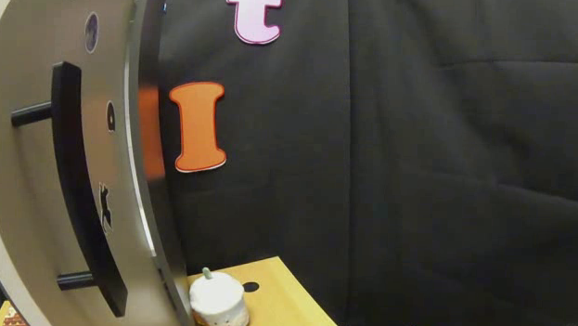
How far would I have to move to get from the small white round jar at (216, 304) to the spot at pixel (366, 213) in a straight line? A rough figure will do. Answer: 38 centimetres.
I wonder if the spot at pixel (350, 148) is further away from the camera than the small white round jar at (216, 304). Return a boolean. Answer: True
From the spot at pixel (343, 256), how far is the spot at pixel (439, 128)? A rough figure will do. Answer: 38 centimetres.
